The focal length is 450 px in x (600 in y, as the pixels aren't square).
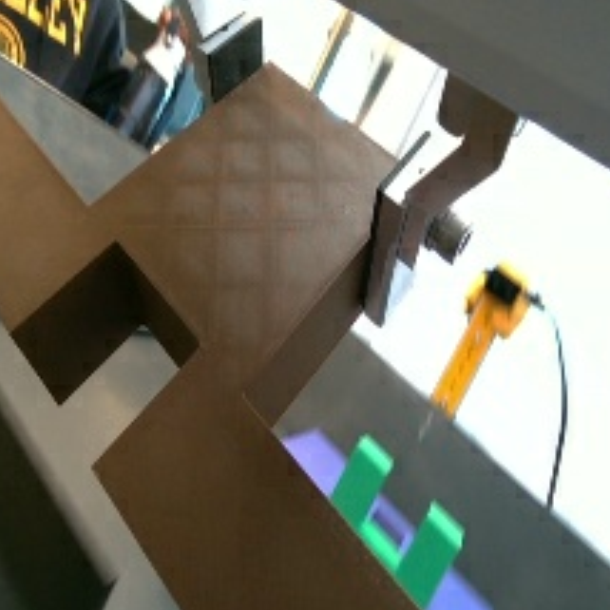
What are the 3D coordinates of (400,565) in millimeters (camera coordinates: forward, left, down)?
(369, -79, 162)

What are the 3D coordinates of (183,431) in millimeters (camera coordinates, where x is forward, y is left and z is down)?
(89, 25, 19)

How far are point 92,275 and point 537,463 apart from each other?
0.828 metres

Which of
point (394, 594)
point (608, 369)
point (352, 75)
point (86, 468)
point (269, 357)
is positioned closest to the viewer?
point (394, 594)

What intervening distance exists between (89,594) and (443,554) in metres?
0.265

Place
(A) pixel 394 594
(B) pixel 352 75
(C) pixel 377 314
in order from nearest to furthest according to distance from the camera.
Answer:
(A) pixel 394 594
(C) pixel 377 314
(B) pixel 352 75

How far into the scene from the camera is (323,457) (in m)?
0.487

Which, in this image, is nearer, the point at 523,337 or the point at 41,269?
the point at 41,269

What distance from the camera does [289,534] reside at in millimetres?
81

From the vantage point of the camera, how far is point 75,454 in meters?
0.328

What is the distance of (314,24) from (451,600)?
135.5 centimetres

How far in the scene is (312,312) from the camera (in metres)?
0.105

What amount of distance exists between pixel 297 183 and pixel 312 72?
1.405m

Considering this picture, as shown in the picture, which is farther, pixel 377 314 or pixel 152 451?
pixel 377 314

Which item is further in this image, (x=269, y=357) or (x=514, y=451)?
(x=514, y=451)

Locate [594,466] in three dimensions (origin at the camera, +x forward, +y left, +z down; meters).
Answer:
(0.765, -0.485, 0.203)

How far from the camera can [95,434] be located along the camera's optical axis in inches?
14.19

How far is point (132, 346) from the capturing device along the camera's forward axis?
528 millimetres

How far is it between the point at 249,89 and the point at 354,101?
1298 millimetres

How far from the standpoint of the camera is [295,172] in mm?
122

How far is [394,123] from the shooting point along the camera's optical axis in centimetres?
96.8

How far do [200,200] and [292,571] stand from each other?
7.2 cm

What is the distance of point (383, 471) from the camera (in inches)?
14.92
